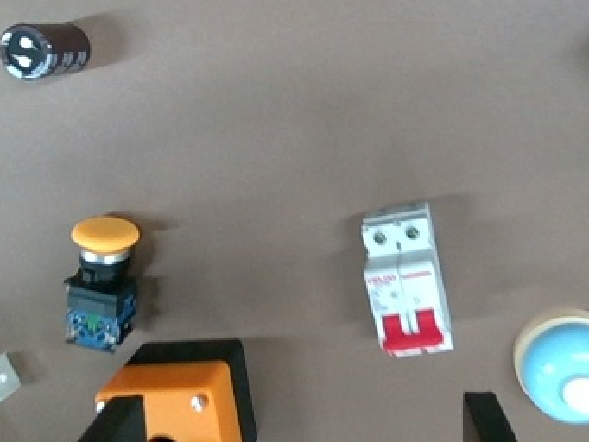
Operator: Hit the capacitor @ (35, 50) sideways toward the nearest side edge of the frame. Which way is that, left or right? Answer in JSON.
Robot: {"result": "left"}
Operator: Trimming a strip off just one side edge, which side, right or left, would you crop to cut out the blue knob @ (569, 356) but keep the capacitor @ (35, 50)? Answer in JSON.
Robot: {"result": "right"}
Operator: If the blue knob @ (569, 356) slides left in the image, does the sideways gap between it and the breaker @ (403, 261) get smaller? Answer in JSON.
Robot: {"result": "yes"}
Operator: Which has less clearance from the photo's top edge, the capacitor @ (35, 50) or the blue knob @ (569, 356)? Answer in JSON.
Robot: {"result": "the capacitor"}
